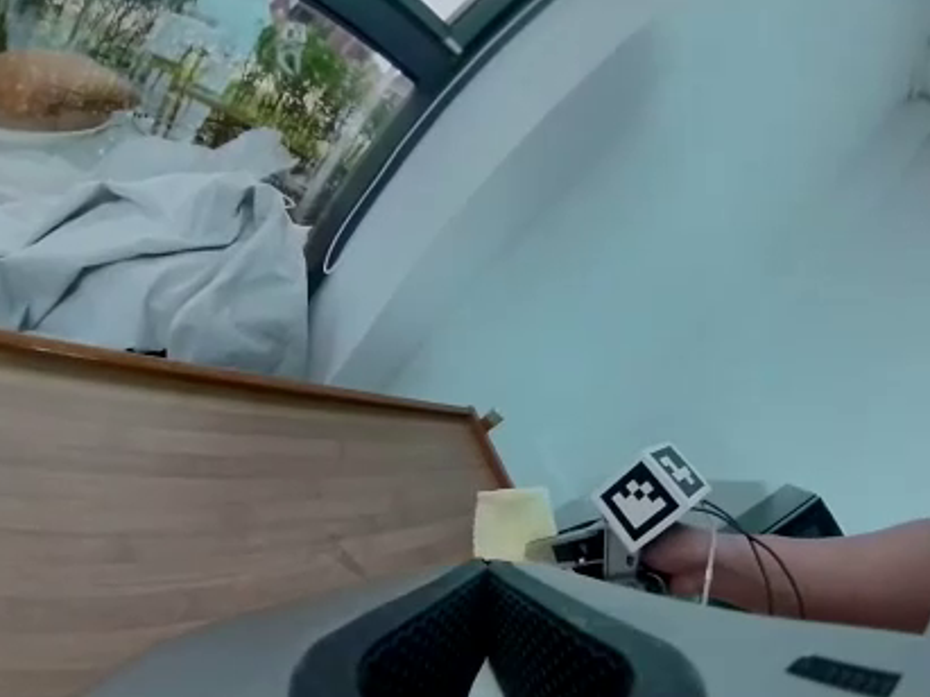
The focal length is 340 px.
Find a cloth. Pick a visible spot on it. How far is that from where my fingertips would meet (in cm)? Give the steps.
Where the fingertips would meet: pixel (497, 555), depth ≈ 11.0 cm
Cloth: pixel (512, 521), depth ≈ 38.3 cm
Ahead = object depth - fingertip depth = 38.3 - 11.0 = 27.3 cm
Right of the fingertips ≈ 3.6 cm
Down from the fingertips ≈ 9.0 cm
Total distance = √(ahead² + right² + down²) = √(27.3² + 3.6² + 9.0²) = 29.0 cm
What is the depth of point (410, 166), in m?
0.52
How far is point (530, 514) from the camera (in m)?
0.39
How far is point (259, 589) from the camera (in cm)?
19.9
